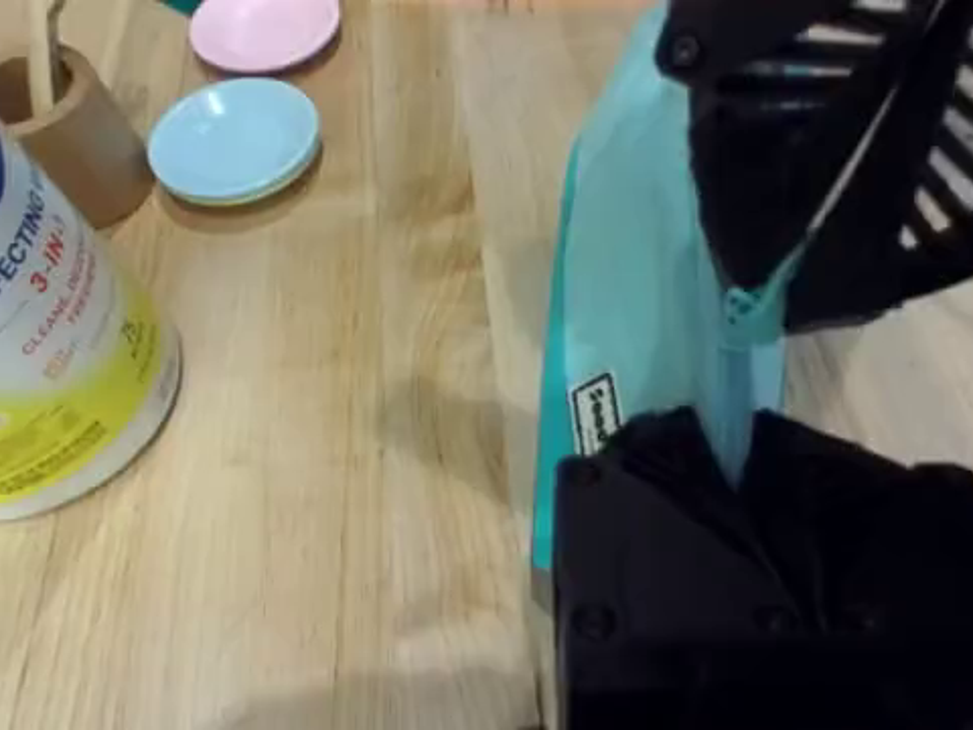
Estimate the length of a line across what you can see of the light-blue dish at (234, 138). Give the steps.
True span ~ 7.9 cm
Edge pixels: (146, 150), (318, 135)
Apparent span = sqrt((318 - 146)**2 + (150 - 135)**2) = 173 px
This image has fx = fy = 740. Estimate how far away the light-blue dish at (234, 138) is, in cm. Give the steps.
Depth = focal length * true span / apparent span = 740 * 7.9 / 173 = 33.8 cm
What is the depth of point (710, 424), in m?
0.17
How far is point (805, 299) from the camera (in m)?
0.16
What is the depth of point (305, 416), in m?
0.29
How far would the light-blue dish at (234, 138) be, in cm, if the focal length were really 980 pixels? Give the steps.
Depth = focal length * true span / apparent span = 980 * 7.9 / 173 = 44.8 cm
